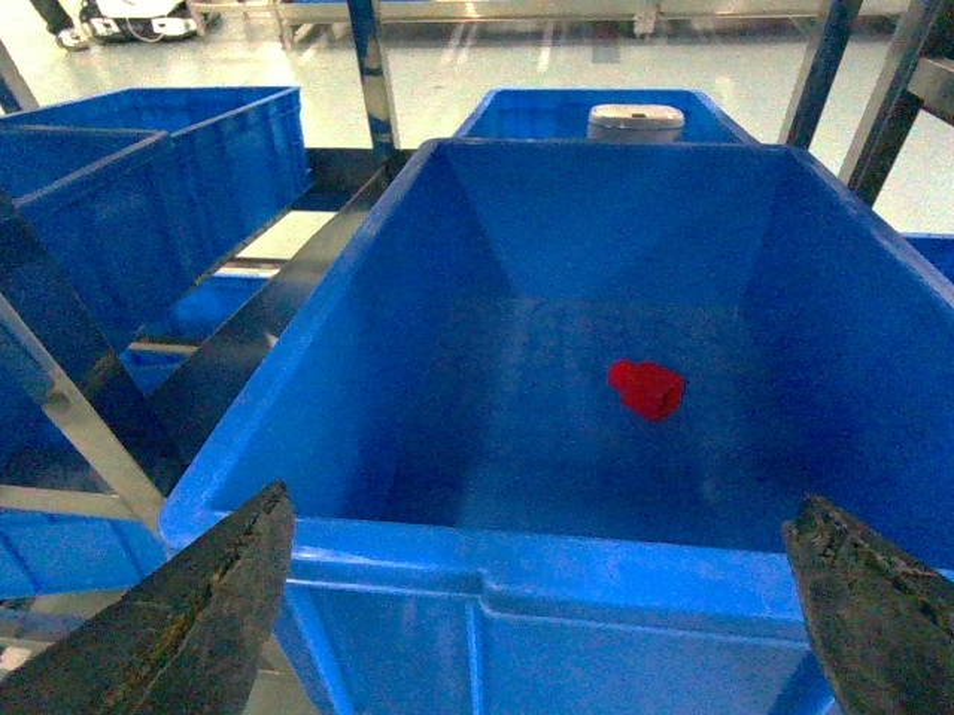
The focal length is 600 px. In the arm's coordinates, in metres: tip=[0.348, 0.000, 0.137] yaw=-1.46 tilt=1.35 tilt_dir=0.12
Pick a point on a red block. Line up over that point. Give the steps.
Red block: at (647, 386)
Spot straight below the gripper: below the picture
Error right in the picture ≈ 0.104 m
Error up in the picture ≈ 0.287 m
Picture right, in the arm's axes = (cos(yaw), sin(yaw)) = (cos(-1.46), sin(-1.46)) = (0.111, -0.994)
Picture up, in the arm's axes = (-sin(yaw), cos(yaw)) = (0.994, 0.111)
Move = error right * picture right + error up * picture up = 0.104 * (0.111, -0.994) + 0.287 * (0.994, 0.111) = (0.297, -0.072) m
New position = tip + move = (0.348, 0.000) + (0.297, -0.072) = (0.645, -0.072) m
Distance to move = sqrt(0.297^2 + (-0.072)^2) = 0.306 m
Lined up already (within 0.02 m)? 0.306 >= 0.02, so no
